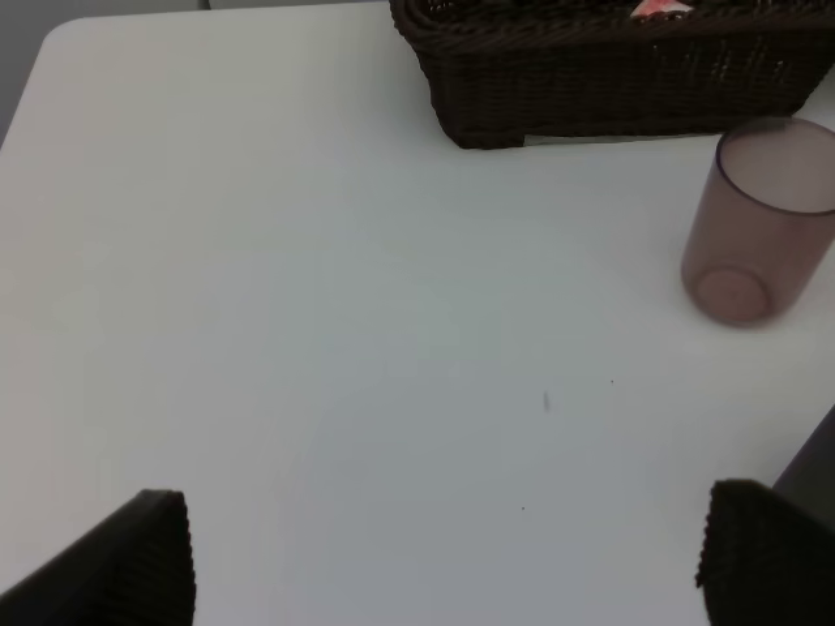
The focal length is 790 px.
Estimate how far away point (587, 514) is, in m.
0.392
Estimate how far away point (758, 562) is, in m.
0.102
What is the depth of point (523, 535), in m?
0.386
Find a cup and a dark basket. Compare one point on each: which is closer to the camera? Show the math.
Cup: at (757, 222), depth: about 39.3 cm
Dark basket: at (613, 91), depth: about 51.5 cm
Comparison: 39.3 < 51.5
Answer: cup
